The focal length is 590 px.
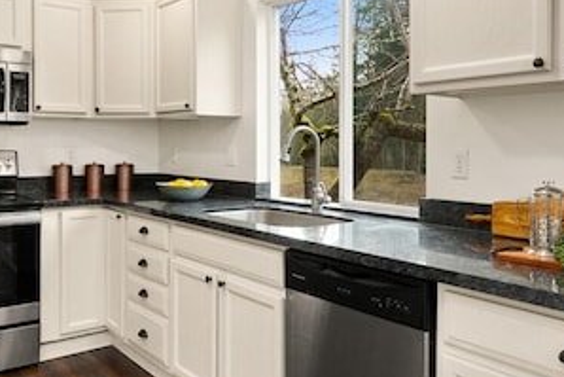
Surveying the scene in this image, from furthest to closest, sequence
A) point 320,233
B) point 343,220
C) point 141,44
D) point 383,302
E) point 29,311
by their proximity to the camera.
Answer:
point 141,44, point 29,311, point 343,220, point 320,233, point 383,302

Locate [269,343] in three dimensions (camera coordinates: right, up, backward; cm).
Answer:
(-4, -57, -224)

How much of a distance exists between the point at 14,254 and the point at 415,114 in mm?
2249

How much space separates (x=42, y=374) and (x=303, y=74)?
7.04ft

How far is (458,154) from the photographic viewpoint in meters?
2.33

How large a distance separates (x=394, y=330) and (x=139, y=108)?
8.91ft

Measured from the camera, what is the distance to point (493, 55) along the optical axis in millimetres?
1822

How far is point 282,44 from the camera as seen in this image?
349 centimetres

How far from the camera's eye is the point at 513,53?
5.80 feet

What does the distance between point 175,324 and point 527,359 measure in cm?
182

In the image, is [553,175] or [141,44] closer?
[553,175]

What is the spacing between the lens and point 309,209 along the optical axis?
3.10 meters

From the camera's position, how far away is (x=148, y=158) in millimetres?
4537

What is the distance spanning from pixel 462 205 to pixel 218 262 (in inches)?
40.4

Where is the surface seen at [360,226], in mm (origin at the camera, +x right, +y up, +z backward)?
(318, -148, -2386)

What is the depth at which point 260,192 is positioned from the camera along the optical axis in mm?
3530

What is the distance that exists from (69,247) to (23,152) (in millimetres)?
970

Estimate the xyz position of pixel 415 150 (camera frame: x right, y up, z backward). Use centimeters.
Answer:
(60, 17, -265)

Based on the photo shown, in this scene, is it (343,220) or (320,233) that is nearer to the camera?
(320,233)

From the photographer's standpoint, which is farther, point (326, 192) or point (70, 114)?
point (70, 114)

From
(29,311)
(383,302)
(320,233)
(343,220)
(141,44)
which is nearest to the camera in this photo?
(383,302)

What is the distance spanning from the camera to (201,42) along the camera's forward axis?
3462mm

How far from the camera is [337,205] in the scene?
300 cm
